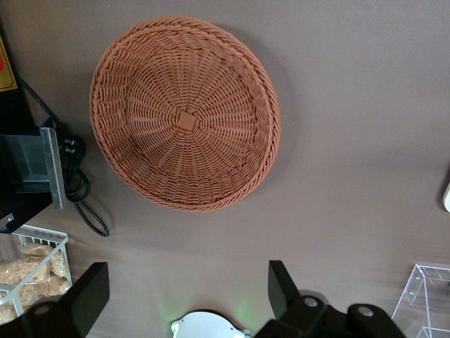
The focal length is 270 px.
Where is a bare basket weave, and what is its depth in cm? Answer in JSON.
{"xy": [185, 110], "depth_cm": 43.0}
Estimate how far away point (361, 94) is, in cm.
39.4
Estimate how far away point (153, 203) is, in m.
0.544
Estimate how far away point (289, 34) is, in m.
0.375
